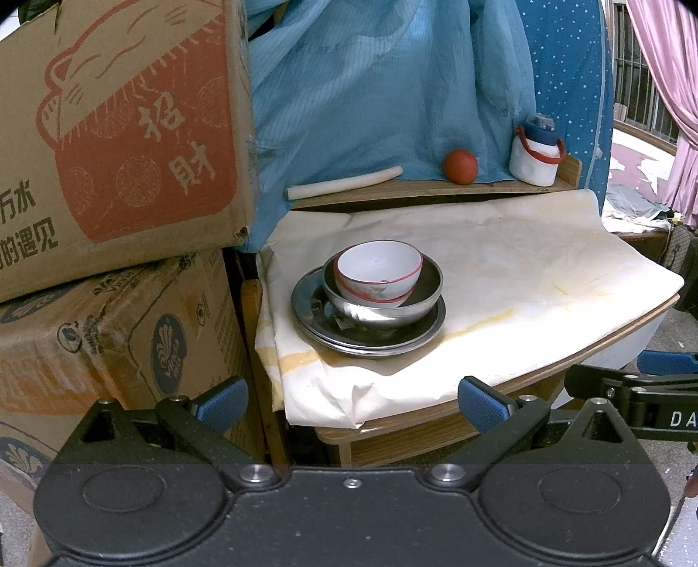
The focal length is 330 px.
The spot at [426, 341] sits 30.3cm from the camera.
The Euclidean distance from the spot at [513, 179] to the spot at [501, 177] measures 3.5cm.
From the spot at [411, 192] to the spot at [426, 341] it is 33.3cm.
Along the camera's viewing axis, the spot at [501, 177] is 59.8cm out.
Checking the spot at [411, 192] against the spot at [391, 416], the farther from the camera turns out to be the spot at [411, 192].
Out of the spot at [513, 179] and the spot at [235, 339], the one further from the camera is the spot at [513, 179].
